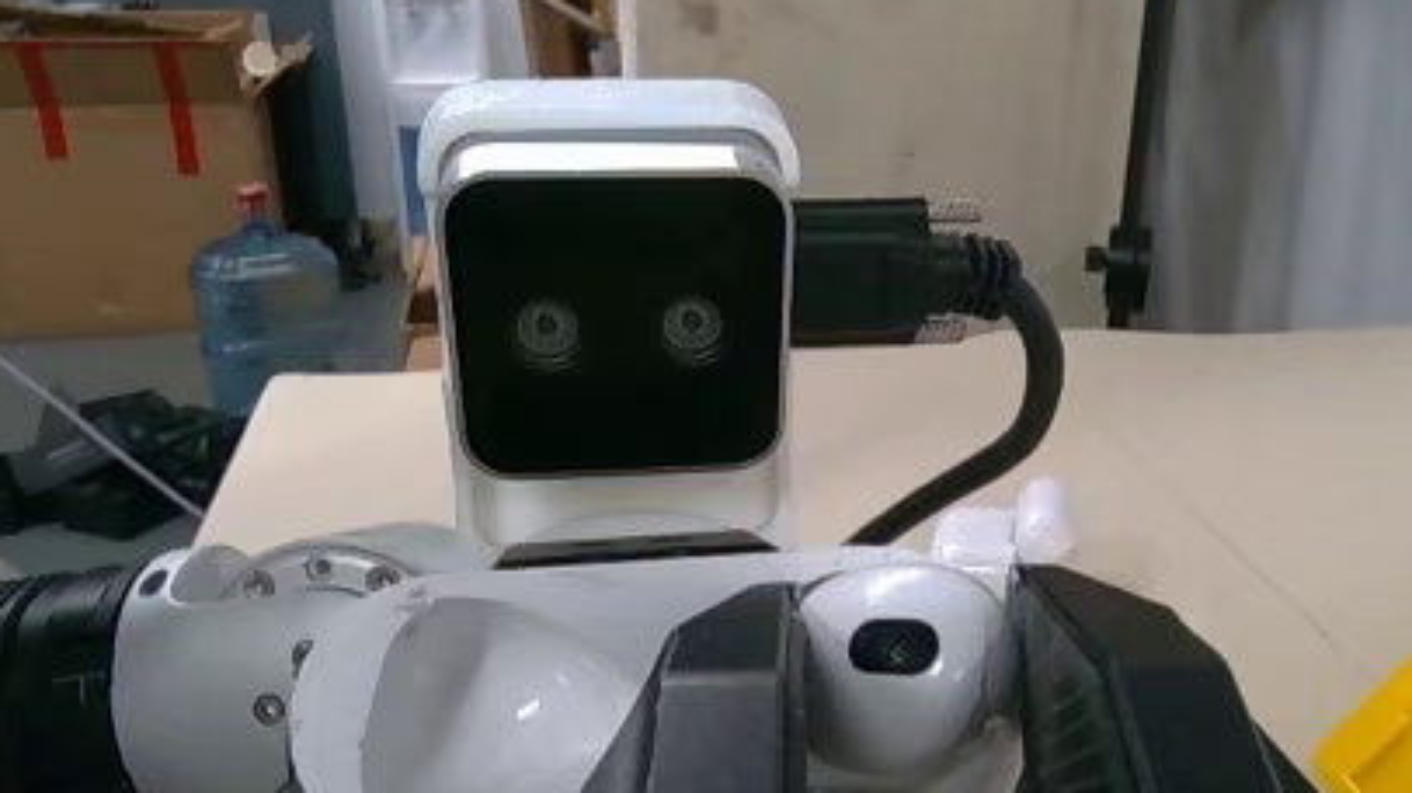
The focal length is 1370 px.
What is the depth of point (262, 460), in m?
0.604
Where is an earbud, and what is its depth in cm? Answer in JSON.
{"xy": [909, 673], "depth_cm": 9.4}
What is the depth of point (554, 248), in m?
0.159
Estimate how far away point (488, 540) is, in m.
0.180
